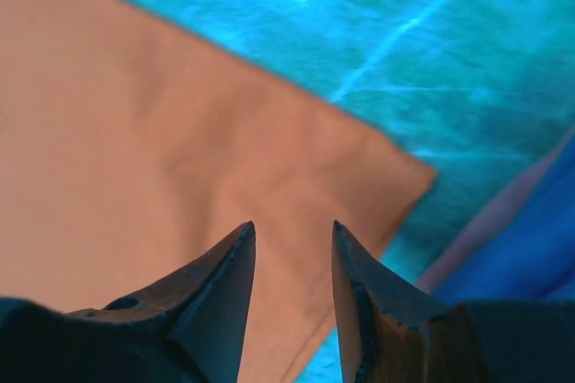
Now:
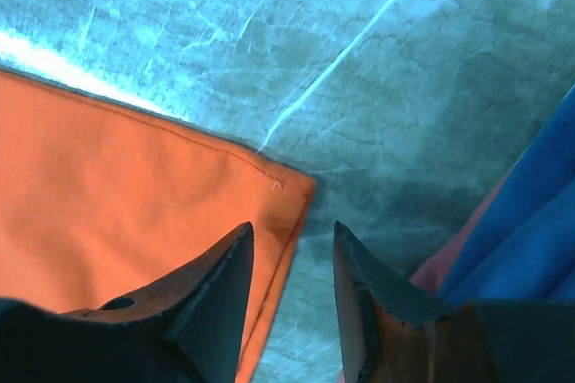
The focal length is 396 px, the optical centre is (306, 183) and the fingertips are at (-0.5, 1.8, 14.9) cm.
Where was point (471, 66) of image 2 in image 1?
out of view
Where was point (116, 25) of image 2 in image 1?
out of view
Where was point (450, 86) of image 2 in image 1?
[557, 18]
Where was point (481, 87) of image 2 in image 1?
out of view
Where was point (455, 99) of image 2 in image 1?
[559, 31]
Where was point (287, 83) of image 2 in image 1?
[409, 0]
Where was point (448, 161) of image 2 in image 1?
[542, 91]
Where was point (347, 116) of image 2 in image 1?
[458, 37]
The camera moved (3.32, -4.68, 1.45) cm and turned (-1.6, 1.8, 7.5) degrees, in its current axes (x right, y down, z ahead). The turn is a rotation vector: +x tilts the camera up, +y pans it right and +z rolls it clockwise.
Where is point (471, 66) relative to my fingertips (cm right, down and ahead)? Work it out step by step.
In image 1: out of view, so can't triangulate
Depth by eye: about 13.7 cm
Right of the camera = (x - centre x) * depth / focal length = (471 - 306) * 13.7 / 396 = 5.7 cm
Down from the camera = (y - centre y) * depth / focal length = (66 - 183) * 13.7 / 396 = -4.0 cm
From the fingertips = (right, down, depth) - fingertips = (5.7, -4.0, 13.7) - (-0.5, 1.8, 14.9) = (6.2, -5.8, -1.2) cm
Between the fingers? no
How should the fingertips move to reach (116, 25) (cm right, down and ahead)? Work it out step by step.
In image 1: out of view, so can't triangulate
Depth by eye: about 13.9 cm
Right of the camera = (x - centre x) * depth / focal length = (116 - 306) * 13.9 / 396 = -6.7 cm
Down from the camera = (y - centre y) * depth / focal length = (25 - 183) * 13.9 / 396 = -5.5 cm
From the fingertips = (right, down, depth) - fingertips = (-6.7, -5.5, 13.9) - (-0.5, 1.8, 14.9) = (-6.2, -7.3, -1.0) cm
Between the fingers? no
